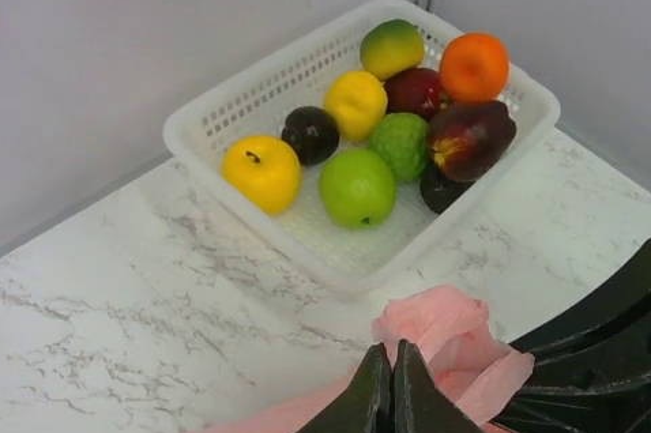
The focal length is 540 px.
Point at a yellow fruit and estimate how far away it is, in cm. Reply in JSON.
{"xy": [356, 101], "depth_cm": 59.4}
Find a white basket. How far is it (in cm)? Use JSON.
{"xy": [353, 262], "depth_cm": 56.3}
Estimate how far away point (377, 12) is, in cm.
61.9
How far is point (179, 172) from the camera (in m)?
0.59
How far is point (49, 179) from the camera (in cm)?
52.6
